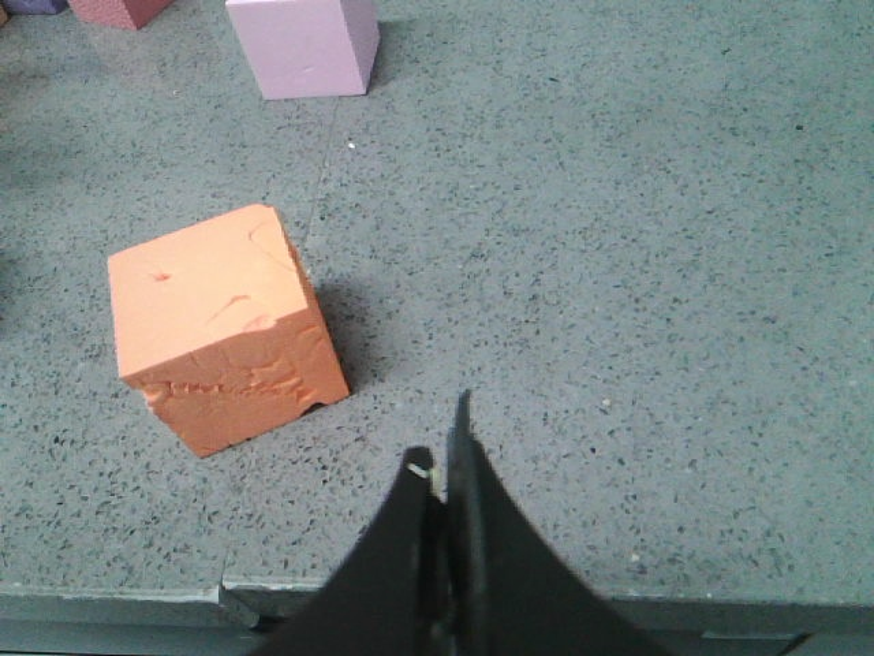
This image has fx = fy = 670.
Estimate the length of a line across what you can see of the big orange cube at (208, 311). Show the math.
True span ≈ 8.2 cm
Endpoints: (179, 231), (254, 435)
Span in the image = sqrt((254 - 179)^2 + (435 - 231)^2) = 217 px
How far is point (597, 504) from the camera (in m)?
0.229
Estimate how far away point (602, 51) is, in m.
0.388
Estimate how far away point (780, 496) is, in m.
0.223
